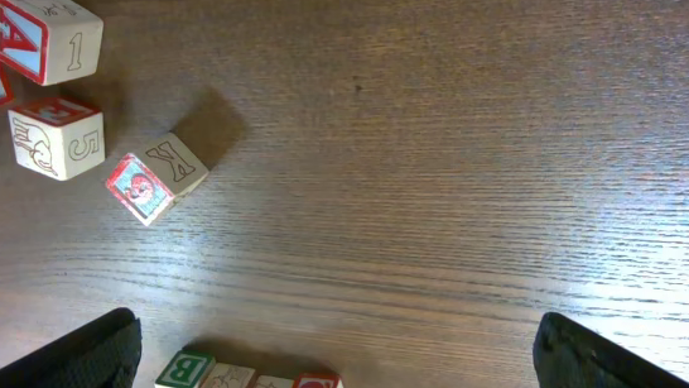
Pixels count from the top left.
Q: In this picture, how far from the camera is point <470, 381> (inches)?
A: 9.2 inches
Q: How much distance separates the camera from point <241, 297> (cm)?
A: 25.1 centimetres
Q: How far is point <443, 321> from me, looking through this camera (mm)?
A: 219 millimetres
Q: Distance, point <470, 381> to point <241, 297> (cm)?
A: 14.1 centimetres
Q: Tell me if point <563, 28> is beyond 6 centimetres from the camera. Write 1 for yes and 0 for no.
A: 1
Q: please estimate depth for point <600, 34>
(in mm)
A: 144 millimetres
